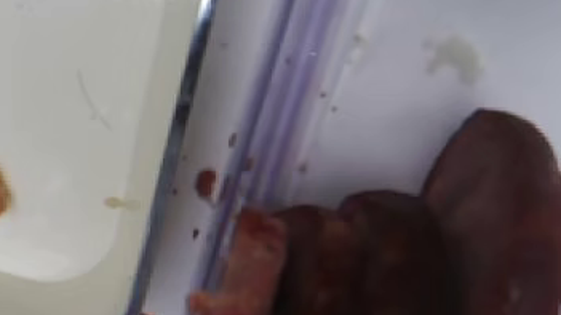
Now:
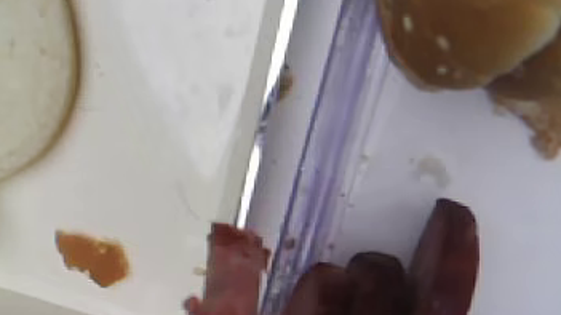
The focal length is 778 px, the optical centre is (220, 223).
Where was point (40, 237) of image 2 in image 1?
out of view
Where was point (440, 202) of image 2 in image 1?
[483, 114]
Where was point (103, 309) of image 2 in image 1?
out of view
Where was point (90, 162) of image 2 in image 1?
out of view
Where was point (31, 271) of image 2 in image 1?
out of view
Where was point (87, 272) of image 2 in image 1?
out of view
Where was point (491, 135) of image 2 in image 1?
[551, 6]
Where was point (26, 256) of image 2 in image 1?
out of view
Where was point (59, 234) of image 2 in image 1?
out of view
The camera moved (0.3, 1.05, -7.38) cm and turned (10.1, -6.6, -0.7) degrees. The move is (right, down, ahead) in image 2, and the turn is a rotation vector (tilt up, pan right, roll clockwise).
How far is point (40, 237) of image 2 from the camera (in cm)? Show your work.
In image 1: out of view, so can't triangulate
Depth ≈ 25.2 cm
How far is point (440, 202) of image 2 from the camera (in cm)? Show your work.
In image 1: (483, 114)
Lens distortion: small
Corrected for the turn = (483, 114) rotated by (-10.1, 6.6, 0.7) degrees = (585, 254)
Shift in x = 585 − 440 = 145 px
Pixels from centre = 585 − 220 = 365 px
Depth = (focal length × move right − pixels from centre × move ahead) ÷ shift = (778 × 0.3 − 365 × (-7.38)) ÷ 145 = (233.4 − (-2693.7)) ÷ 145 = 2927.1 ÷ 145 = 20.2 cm
